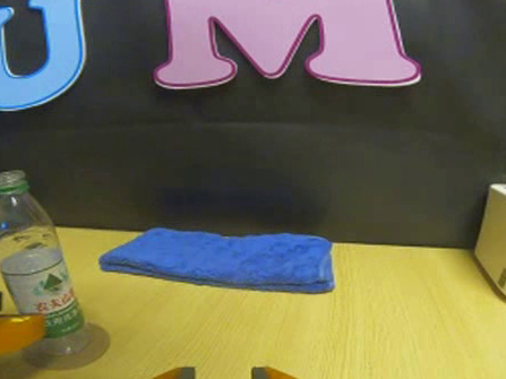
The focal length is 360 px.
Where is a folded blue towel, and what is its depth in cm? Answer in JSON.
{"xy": [220, 260], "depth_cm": 50.8}
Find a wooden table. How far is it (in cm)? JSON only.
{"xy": [400, 358], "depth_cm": 30.8}
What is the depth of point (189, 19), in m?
0.44
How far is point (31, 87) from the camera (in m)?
0.55
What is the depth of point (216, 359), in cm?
32.9
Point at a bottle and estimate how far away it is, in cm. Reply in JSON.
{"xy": [36, 266], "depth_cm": 27.3}
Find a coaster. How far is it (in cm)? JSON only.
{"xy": [83, 347], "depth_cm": 33.8}
